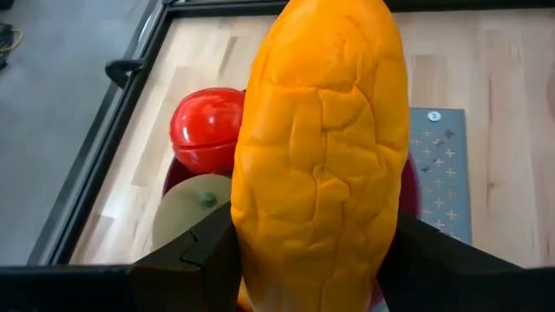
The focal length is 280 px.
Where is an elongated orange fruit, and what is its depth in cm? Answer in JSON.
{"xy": [323, 146], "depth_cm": 7.0}
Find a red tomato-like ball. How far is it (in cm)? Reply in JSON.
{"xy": [205, 125], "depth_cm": 15.6}
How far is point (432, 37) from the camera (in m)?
0.424
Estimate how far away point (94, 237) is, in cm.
41.8
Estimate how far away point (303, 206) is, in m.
0.072
